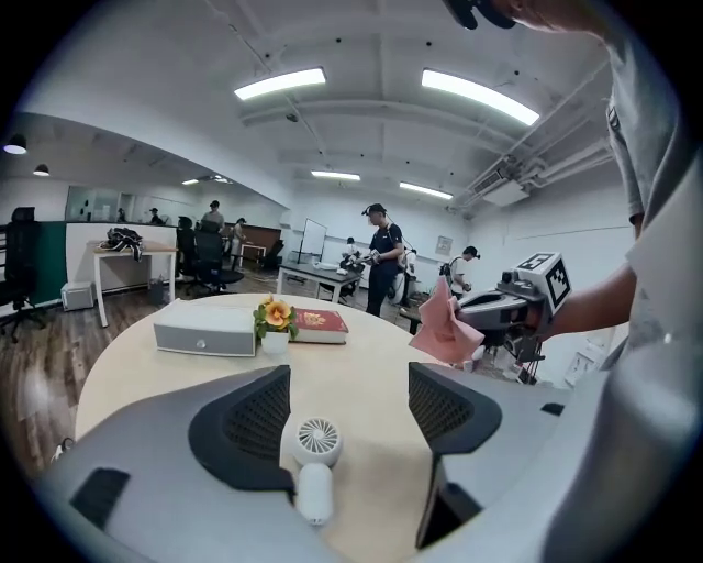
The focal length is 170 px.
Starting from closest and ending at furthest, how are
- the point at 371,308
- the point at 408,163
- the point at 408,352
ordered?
1. the point at 408,352
2. the point at 371,308
3. the point at 408,163

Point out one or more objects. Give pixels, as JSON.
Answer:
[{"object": "small white fan", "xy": [313, 456]}]

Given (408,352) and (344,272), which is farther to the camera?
(344,272)

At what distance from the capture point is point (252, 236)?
4.966 metres

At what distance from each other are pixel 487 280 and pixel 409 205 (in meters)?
3.001

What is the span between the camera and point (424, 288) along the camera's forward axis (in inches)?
192.62

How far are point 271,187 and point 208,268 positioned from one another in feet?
11.031

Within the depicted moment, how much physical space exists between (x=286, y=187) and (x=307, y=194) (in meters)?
0.726

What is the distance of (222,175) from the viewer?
2537 millimetres

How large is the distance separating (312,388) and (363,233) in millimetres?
4999

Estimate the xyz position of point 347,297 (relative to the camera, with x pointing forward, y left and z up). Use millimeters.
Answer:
(3247, 60, -275)

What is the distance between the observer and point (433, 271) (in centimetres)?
476.8

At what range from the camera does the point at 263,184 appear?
3677mm

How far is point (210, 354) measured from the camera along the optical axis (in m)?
0.298

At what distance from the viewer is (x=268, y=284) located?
3636mm

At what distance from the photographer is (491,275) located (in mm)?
3002

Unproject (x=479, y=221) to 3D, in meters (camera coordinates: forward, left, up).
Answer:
(3.774, -3.570, 1.720)

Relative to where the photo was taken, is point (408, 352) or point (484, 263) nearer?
point (408, 352)
